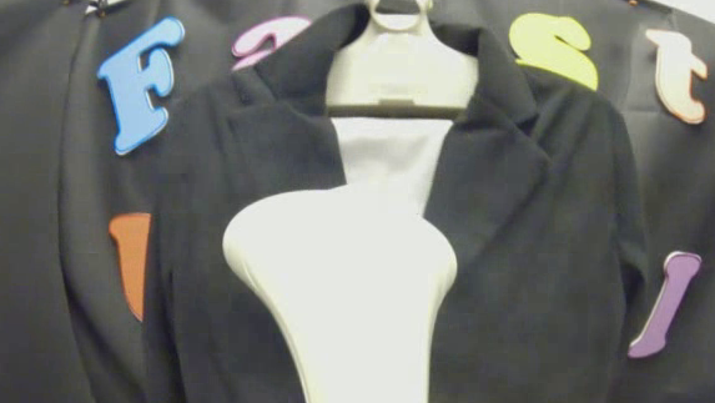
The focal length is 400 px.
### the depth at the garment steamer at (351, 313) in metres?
0.123 meters

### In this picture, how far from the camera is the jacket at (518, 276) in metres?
0.273 meters

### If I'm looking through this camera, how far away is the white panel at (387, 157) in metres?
0.307 meters

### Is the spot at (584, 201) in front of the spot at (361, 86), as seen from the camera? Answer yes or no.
Yes

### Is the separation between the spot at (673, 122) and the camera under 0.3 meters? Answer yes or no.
No

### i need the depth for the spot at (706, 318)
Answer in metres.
0.675 meters

